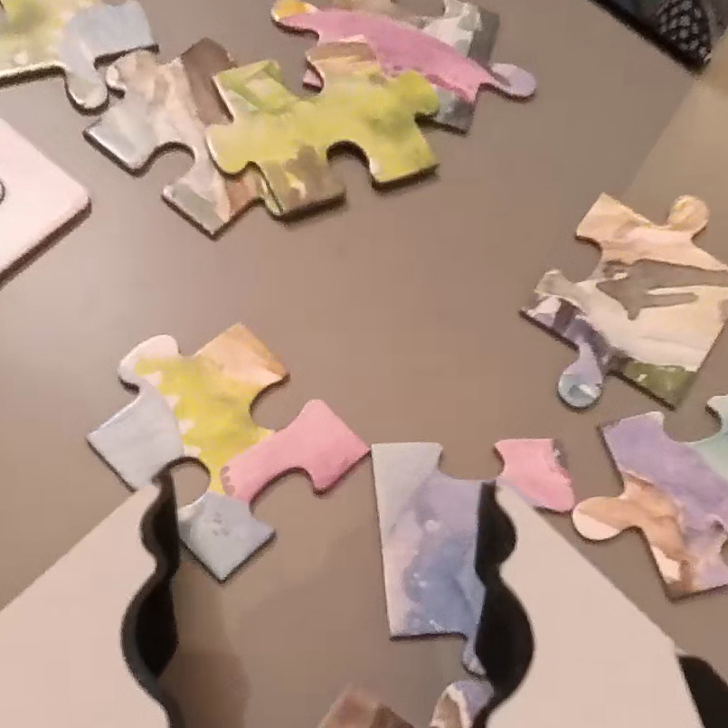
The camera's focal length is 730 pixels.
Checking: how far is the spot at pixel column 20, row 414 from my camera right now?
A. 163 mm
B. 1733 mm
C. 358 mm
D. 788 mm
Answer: A. 163 mm
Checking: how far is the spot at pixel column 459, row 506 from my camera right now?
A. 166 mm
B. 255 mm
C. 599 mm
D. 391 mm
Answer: A. 166 mm
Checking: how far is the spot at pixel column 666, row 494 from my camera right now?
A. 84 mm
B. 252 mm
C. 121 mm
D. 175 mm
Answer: D. 175 mm
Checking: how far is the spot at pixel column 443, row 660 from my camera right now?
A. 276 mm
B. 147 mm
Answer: B. 147 mm
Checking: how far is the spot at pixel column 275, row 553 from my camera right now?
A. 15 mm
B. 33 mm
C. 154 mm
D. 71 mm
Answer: C. 154 mm
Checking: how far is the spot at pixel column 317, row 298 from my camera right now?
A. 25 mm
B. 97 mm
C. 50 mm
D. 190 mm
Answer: D. 190 mm
